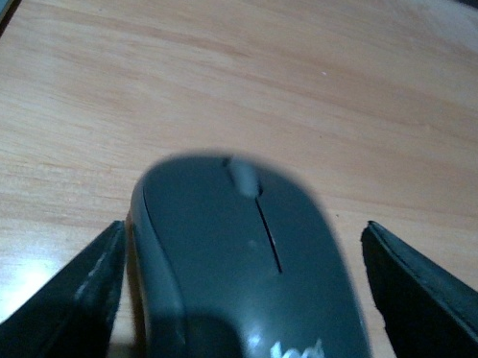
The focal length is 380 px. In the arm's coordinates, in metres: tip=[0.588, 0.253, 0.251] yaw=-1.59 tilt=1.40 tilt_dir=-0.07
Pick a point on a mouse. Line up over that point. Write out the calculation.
Mouse: at (239, 289)
Going straight down, the gripper lands at: (239, 236)
Offset right in the image ≈ -0.002 m
Offset up in the image ≈ -0.016 m
Image right, in the arm's axes = (cos(yaw), sin(yaw)) = (cos(-1.59), sin(-1.59)) = (-0.019, -1.000)
Image up, in the arm's axes = (-sin(yaw), cos(yaw)) = (1.000, -0.019)
Move = offset right × image right + offset up × image up = -0.002 × (-0.019, -1.000) + (-0.016) × (1.000, -0.019) = (-0.016, 0.002) m
Goal = tip + move = (0.588, 0.253) + (-0.016, 0.002) = (0.572, 0.255) m
Distance to move = √((-0.016)² + 0.002²) = 0.016 m
Lined up before moving (within 0.02 m)? 0.016 < 0.02, so yes
